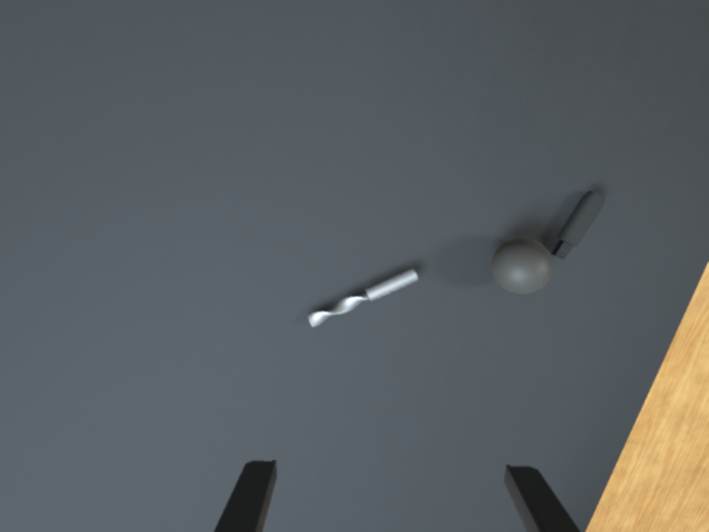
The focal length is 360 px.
* **distance between the point at column 258, row 88 and the ball at column 522, row 265:** 8.3 inches.
* **camera range to the ball at column 522, row 265:** 9.5 inches.
* **the plug at column 578, row 223 z distance from camera:** 10.3 inches.
* **real distance the plug at column 578, row 223 to the point at column 233, row 96:** 10.1 inches.
* **the point at column 233, row 96 depth (from camera):** 9.6 inches.
* **sensor-to-point at column 646, row 239 distance:** 10.9 inches.
